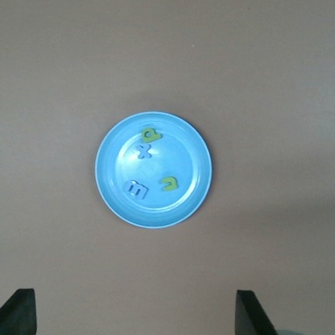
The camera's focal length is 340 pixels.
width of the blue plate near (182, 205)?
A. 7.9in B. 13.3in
A

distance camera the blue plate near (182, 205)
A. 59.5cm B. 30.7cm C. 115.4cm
A

